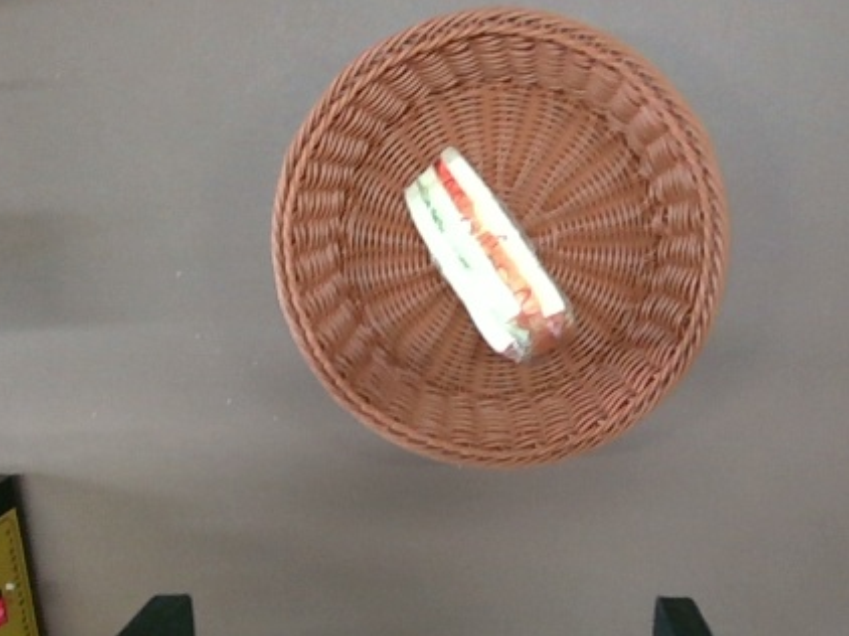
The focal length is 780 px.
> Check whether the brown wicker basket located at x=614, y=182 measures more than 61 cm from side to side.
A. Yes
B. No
B
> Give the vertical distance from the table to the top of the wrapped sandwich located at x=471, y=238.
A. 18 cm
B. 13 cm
B
